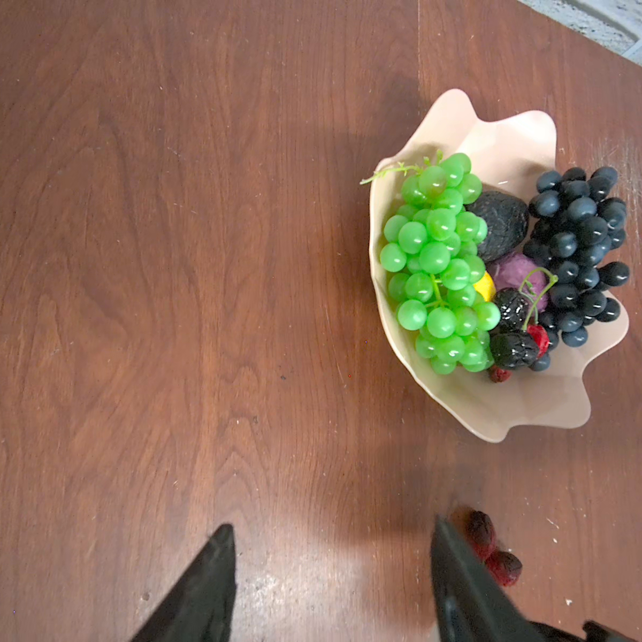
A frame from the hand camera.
### If only the right half of the picture were blacked out, would the lemon be mostly blacked out too? Format: JSON
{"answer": "yes"}

### If a tool sits on the right side of the lemon in the camera's view and pushes it sideways, will the lemon move away from the gripper? Format: JSON
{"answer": "no"}

